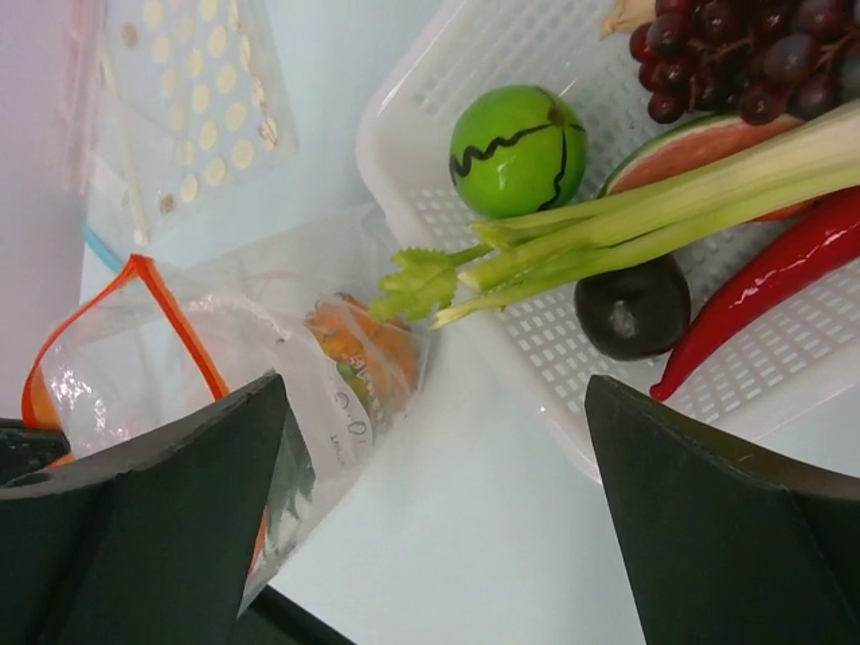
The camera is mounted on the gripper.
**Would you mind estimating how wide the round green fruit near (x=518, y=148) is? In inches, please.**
Close to 3 in.

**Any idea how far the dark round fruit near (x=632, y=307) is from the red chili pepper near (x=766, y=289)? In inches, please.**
Around 3 in, point to point.

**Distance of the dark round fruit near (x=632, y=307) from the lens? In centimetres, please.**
Roughly 29 cm.

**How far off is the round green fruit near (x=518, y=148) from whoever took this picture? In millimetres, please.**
Around 288 mm.

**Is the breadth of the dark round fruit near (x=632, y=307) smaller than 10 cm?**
yes

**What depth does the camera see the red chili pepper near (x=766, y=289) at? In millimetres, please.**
Looks like 283 mm.

